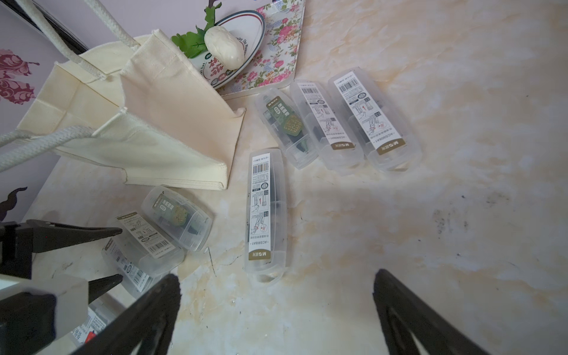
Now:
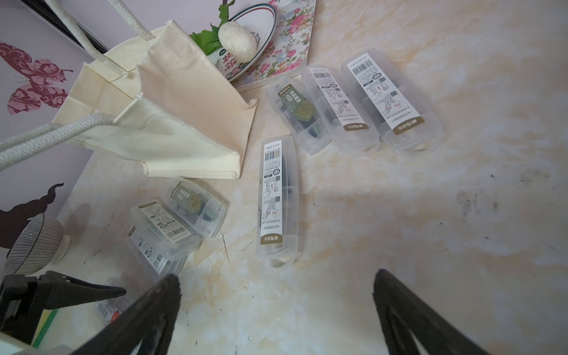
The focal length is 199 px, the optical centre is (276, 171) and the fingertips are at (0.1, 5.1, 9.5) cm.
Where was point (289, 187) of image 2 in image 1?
[277, 202]
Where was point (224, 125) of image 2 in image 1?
[211, 135]
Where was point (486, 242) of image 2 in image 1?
[458, 259]
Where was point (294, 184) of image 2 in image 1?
[282, 198]
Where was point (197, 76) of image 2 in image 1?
[183, 85]
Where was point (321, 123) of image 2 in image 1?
[308, 138]
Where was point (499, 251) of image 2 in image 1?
[469, 267]
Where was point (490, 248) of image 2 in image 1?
[461, 264]
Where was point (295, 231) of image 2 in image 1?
[283, 246]
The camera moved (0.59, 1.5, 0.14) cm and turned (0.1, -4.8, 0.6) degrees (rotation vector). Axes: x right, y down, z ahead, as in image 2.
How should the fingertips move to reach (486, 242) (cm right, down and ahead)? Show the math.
Same point in image 1: (458, 259)
Lens distortion: small, but non-square pixels can throw off triangulation
Depth ≈ 13.9 cm
Right of the camera ≈ 14.7 cm
Down from the camera ≈ 4.7 cm
Offset = (right, down, depth) − fingertips = (14.7, 4.7, 13.9) − (0.1, 5.1, 9.5) = (14.6, -0.4, 4.4) cm
If I closed now, would that point be between the fingertips? no
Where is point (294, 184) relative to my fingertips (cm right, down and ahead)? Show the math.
Same point in image 1: (282, 198)
Lens distortion: small
Corrected for the turn = (282, 198) rotated by (-0.1, 4.8, -0.6) degrees = (299, 198)
Parallax in y = 198 − 184 = 14 px
Pixels from centre = 198 − 171 = 27 px
Depth = (focal length × move down − pixels from centre × move ahead) ÷ parallax = (199 × 1.5 − 27 × 0.14) ÷ 14 = (298.5 − 3.78) ÷ 14 = 294.72 ÷ 14 = 21.1 cm
Right of the camera = (x − centre x) × depth ÷ focal length = (294 − 276) × 21.1 ÷ 199 = 1.9 cm
Down from the camera = (y − centre y) × depth ÷ focal length = (184 − 171) × 21.1 ÷ 199 = 1.4 cm
Offset = (right, down, depth) − fingertips = (1.9, 1.4, 21.1) − (0.1, 5.1, 9.5) = (1.8, -3.7, 11.6) cm
If I closed now, would that point be between the fingertips? no
